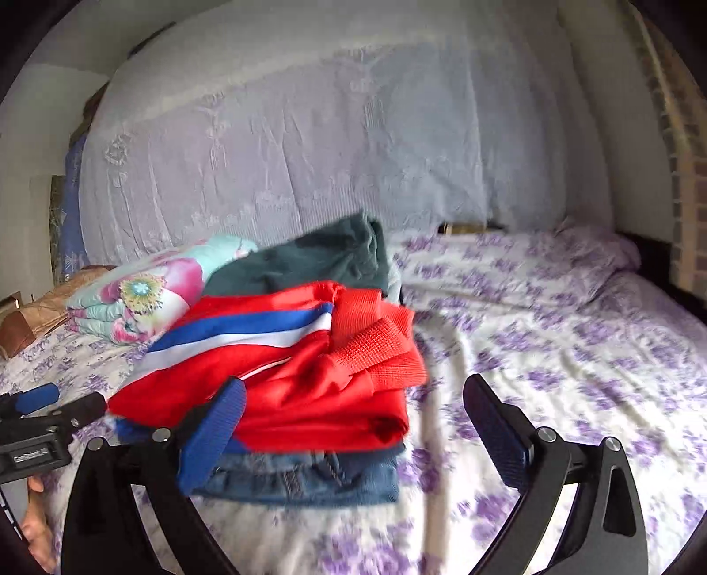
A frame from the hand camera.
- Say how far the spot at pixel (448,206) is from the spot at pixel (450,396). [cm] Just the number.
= 45.8
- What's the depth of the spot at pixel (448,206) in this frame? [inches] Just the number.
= 21.9
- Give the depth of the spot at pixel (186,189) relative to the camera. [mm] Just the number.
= 660
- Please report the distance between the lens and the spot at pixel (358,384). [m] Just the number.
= 0.140
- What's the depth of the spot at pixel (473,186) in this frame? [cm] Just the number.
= 52.8
